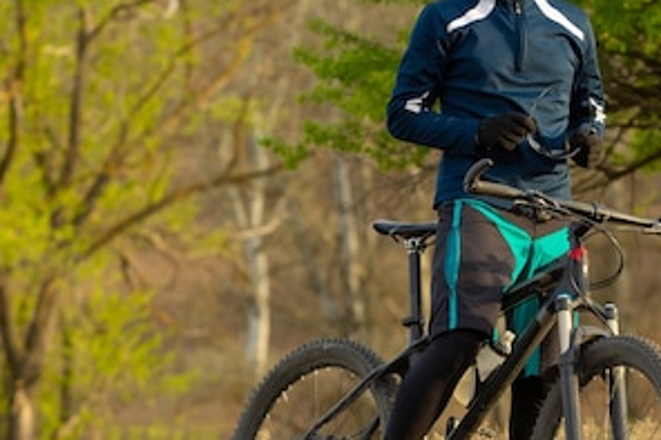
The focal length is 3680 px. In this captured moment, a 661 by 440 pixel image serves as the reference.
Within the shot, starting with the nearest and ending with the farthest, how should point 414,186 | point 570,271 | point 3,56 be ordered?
1. point 570,271
2. point 414,186
3. point 3,56

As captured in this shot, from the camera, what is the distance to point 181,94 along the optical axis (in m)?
57.3

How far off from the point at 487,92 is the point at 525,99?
143mm

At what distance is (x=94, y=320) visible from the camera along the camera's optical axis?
56830mm

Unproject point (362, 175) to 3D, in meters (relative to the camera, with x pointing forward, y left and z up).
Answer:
(69.70, -0.61, 0.84)

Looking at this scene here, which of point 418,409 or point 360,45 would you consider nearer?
point 418,409

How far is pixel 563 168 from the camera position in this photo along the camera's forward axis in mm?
11208

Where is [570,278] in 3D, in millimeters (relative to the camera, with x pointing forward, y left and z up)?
(10725, -698, -169)

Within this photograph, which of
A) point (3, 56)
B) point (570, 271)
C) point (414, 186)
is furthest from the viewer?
point (3, 56)

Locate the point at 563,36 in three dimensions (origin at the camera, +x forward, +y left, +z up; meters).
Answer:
(11.14, -0.71, 0.55)

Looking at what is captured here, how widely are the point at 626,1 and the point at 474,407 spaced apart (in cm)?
1822

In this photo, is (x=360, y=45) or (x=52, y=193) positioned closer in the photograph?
(x=360, y=45)

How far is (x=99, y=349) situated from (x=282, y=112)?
17842 mm

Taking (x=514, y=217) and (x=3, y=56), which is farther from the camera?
(x=3, y=56)

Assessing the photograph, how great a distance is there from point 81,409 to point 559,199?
4487cm

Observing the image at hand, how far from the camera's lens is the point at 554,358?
11.1m

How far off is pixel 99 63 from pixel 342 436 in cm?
4460

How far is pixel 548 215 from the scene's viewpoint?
10.9 metres

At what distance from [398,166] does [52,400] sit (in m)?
22.5

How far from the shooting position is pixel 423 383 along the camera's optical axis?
11.1m

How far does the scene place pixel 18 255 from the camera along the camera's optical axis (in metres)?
51.2

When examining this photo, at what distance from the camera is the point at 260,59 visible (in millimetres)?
71035

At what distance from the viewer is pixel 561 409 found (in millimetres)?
10805
